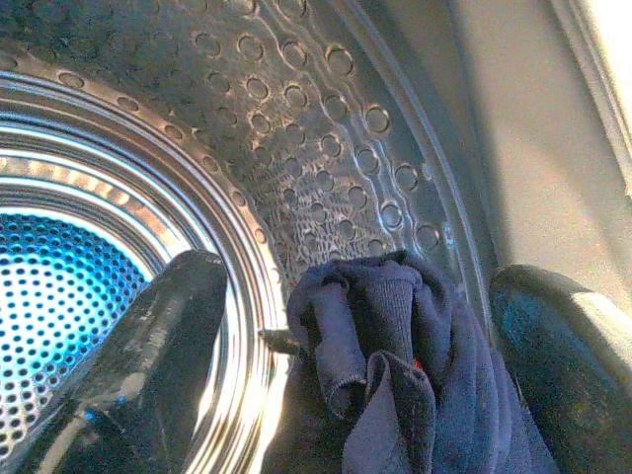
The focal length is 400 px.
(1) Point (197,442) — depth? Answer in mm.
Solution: Approx. 495 millimetres
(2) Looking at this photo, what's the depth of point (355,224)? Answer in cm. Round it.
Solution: Approx. 40 centimetres
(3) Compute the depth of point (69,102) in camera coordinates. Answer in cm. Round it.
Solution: Approx. 44 centimetres
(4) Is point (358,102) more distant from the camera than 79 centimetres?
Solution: No
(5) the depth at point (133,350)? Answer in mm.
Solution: Approx. 61 millimetres
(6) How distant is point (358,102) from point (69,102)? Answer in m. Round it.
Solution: Approx. 0.33 metres
